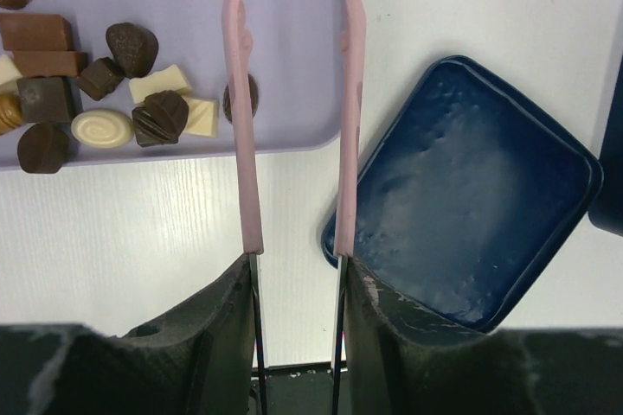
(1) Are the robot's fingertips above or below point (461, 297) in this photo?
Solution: Above.
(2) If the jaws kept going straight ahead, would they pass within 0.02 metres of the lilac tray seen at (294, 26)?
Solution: Yes.
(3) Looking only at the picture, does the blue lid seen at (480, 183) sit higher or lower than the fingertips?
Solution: Higher.
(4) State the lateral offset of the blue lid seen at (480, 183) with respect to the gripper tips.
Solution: Right 0.148 metres.
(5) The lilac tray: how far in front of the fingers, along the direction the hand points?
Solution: 0.181 metres.
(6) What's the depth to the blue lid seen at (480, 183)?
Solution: 0.306 metres.
